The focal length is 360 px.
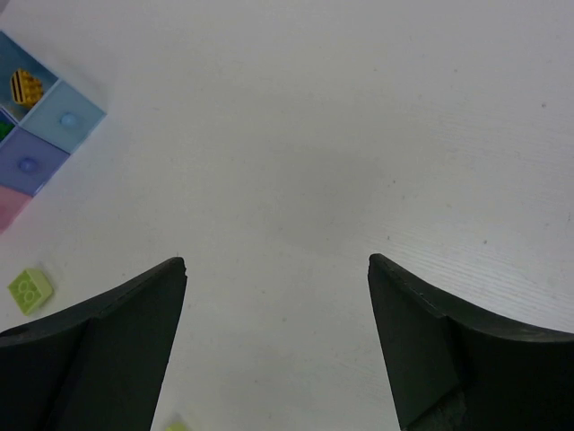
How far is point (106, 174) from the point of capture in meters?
0.451

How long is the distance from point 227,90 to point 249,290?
0.818 feet

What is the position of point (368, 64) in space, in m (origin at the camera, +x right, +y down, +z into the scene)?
(0.091, -0.177, 0.406)

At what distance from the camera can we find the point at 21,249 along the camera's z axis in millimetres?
449

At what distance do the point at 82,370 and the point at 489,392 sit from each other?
0.081 m

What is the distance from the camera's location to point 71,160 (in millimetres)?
472

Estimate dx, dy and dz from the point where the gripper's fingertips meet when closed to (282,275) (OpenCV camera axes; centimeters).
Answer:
(-0.2, 3.9, 21.2)

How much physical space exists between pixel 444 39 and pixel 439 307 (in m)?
0.401

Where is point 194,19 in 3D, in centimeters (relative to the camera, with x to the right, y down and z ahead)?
(-13.2, -27.7, 49.1)

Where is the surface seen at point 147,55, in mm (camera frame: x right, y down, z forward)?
(-198, -228, 492)

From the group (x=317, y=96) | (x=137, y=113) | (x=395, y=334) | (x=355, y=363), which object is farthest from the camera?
(x=137, y=113)

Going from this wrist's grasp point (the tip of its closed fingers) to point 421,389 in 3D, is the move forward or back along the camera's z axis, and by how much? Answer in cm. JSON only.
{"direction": "back", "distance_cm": 5.9}

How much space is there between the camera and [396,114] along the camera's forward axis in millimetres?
380

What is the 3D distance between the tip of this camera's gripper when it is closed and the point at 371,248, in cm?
21.7

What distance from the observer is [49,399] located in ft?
0.217

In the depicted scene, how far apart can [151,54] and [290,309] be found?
0.399 meters

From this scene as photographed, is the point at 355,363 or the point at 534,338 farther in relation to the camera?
the point at 355,363

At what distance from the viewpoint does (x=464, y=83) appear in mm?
372

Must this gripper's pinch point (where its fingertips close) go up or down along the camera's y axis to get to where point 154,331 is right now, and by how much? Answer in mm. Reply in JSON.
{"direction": "down", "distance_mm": 18}

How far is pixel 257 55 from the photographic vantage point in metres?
0.446

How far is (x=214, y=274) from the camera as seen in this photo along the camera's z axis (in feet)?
1.242

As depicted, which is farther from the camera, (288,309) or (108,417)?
(288,309)

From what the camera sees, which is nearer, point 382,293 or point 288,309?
point 382,293

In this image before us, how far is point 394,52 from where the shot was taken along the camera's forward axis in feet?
1.320

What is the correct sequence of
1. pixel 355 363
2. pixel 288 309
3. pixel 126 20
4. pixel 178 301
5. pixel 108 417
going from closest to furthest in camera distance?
pixel 108 417, pixel 178 301, pixel 355 363, pixel 288 309, pixel 126 20

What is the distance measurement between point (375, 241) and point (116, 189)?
320 millimetres

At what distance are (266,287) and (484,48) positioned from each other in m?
0.346
